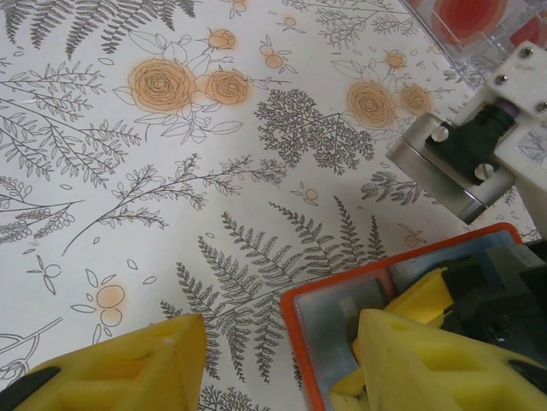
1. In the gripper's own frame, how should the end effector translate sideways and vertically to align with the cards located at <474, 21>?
To line the gripper up with the cards located at <474, 21> in its own frame, it should move 159 mm right and 90 mm up.
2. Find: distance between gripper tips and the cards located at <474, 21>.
Straight-line range from the fingertips to the cards located at <474, 21>: 301 mm.
